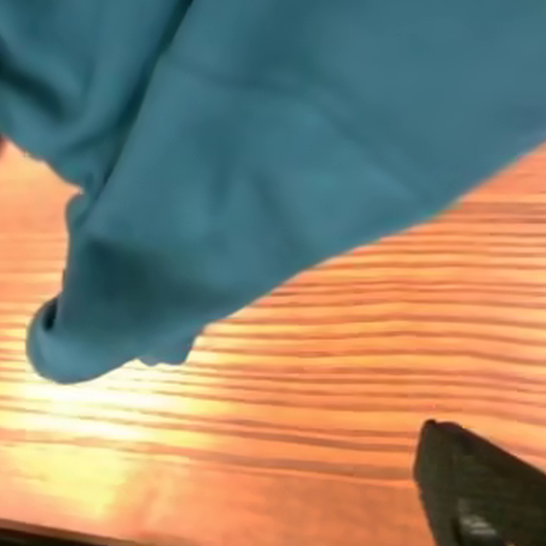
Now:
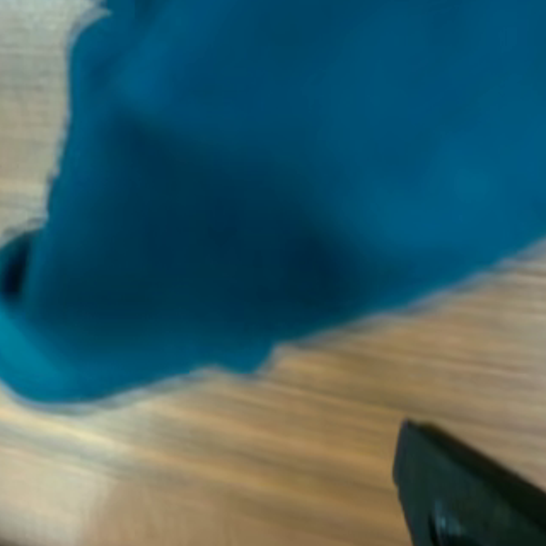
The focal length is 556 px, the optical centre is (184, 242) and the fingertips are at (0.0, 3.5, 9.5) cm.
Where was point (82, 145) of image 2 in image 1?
[78, 258]
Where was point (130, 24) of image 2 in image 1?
[92, 198]
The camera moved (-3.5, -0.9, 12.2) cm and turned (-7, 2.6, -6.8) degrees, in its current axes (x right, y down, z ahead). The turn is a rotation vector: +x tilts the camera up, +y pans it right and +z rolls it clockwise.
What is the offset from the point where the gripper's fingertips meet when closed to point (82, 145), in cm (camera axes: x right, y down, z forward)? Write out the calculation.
Match in image 1: (78, 258)
Lens distortion: small, but the parallax is too slight for a reliable depth
Estimated depth ~ 11.5 cm
Right of the camera = (x - centre x) * depth / focal length = (82 - 184) * 11.5 / 556 = -2.1 cm
Down from the camera = (y - centre y) * depth / focal length = (145 - 242) * 11.5 / 556 = -2.0 cm
Offset = (right, down, depth) - fingertips = (-2.1, -2.0, 11.5) - (0.0, 3.5, 9.5) = (-2.1, -5.5, 2.0) cm
Between the fingers? no
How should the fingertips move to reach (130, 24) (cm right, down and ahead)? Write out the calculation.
Match in image 1: (92, 198)
Lens distortion: small
Corrected for the turn = (92, 198) rotated by (7, -2.6, 6.8) degrees = (74, 116)
Parallax in y = 116 - 24 = 92 px
Pixels from centre = 116 - 242 = -126 px
Depth = (focal length * move down - pixels from centre * move ahead) / parallax = (556 * (-0.9) - (-126) * 12.2) / 92 = (-500.4 - (-1537.2)) / 92 = 1036.8 / 92 = 11.3 cm
Right of the camera = (x - centre x) * depth / focal length = (130 - 184) * 11.3 / 556 = -1.1 cm
Down from the camera = (y - centre y) * depth / focal length = (24 - 242) * 11.3 / 556 = -4.4 cm
Offset = (right, down, depth) - fingertips = (-1.1, -4.4, 11.3) - (0.0, 3.5, 9.5) = (-1.1, -7.9, 1.8) cm
Between the fingers? no
